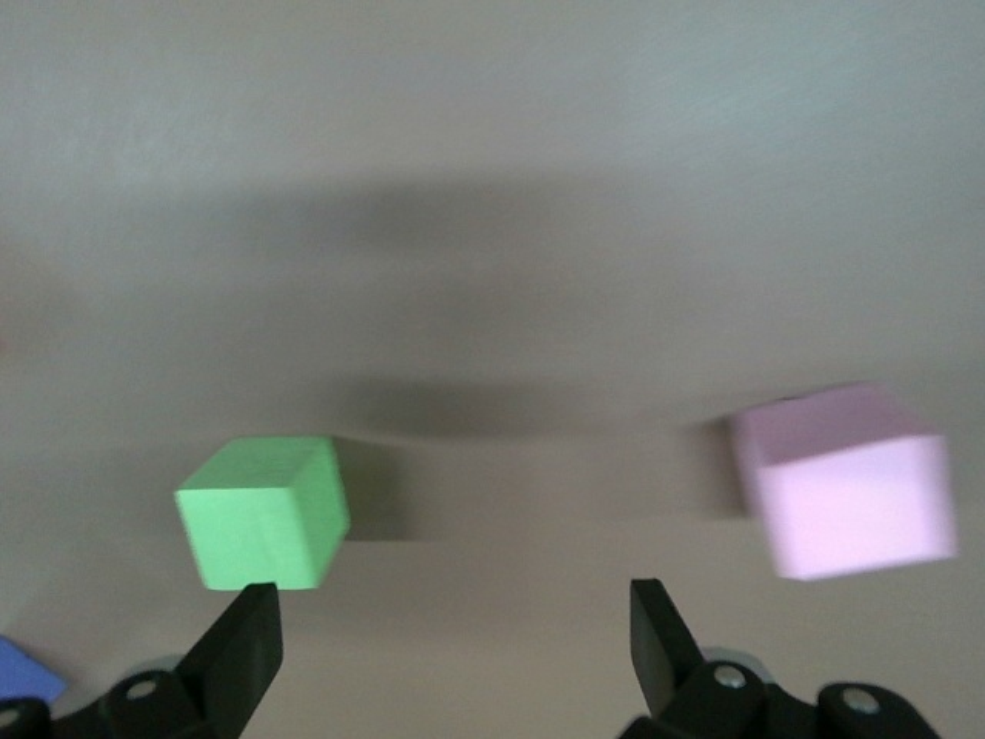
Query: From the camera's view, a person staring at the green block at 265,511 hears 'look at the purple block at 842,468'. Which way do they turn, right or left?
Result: right
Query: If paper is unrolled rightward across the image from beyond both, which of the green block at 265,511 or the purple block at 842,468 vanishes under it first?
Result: the green block
